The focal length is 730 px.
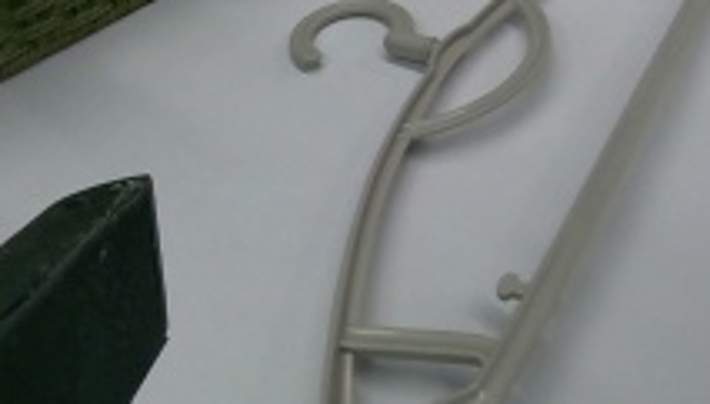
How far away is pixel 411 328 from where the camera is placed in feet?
0.834

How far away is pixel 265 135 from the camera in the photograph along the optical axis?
332mm

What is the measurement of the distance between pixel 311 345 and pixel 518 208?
97 mm

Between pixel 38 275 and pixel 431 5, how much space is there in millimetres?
340

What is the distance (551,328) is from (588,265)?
31 mm

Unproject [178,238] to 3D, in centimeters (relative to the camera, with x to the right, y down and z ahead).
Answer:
(-7.0, 1.4, 29.7)

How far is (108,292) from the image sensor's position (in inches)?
3.26

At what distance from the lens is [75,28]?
394 mm

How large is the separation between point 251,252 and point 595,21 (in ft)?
0.684

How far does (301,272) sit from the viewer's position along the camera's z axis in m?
0.277

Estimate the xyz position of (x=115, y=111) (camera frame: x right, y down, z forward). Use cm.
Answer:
(-11.5, -4.4, 35.7)

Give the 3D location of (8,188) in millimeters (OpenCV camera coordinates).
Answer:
(-152, -6, 330)

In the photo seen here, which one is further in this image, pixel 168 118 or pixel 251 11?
pixel 251 11

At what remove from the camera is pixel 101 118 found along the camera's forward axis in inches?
13.94

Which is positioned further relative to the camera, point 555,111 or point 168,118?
point 168,118

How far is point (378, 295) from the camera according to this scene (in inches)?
10.46

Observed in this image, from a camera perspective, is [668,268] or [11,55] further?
[11,55]

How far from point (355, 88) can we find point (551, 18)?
4.36 inches

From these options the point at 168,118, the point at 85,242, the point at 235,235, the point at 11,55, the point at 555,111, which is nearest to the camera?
the point at 85,242

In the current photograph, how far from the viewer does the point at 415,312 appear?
10.16 inches

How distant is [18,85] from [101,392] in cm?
34.3

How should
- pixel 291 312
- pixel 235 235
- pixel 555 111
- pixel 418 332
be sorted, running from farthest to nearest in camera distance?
pixel 555 111
pixel 235 235
pixel 291 312
pixel 418 332

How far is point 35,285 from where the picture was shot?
7.1cm
